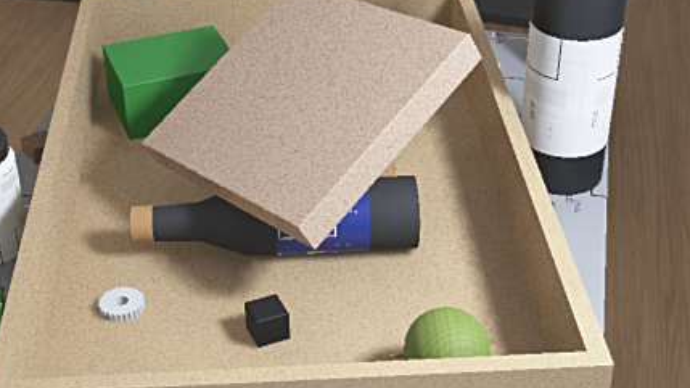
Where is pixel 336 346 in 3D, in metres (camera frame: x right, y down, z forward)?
(-0.006, 0.114, 0.889)

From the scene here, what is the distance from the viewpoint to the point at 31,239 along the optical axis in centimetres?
88.1

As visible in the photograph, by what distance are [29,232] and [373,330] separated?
0.884ft

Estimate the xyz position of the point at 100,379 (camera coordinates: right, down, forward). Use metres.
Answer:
(-0.156, 0.118, 0.755)

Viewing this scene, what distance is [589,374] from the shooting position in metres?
0.770

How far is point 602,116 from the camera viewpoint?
1.025 m

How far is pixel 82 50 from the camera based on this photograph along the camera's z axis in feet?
3.715

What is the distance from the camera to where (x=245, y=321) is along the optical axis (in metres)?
0.914

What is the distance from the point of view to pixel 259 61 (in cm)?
100.8

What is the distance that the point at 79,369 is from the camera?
0.868 meters

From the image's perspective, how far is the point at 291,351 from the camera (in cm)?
88.5

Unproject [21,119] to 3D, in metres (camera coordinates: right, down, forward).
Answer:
(-0.788, -0.180, 2.885)

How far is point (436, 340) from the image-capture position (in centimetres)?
80.8
